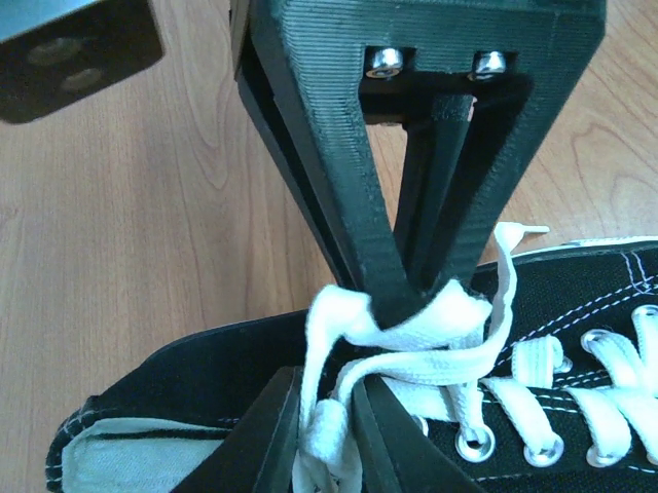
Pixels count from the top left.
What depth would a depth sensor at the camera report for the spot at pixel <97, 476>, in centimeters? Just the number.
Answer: 10.4
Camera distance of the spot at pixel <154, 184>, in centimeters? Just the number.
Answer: 21.6
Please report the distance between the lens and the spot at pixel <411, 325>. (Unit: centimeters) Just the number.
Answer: 8.9
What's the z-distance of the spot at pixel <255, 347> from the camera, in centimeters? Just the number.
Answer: 14.2
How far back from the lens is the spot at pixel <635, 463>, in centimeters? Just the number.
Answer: 10.4
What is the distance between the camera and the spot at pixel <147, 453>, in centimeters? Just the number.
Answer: 11.2
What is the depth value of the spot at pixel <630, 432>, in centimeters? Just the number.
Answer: 9.7
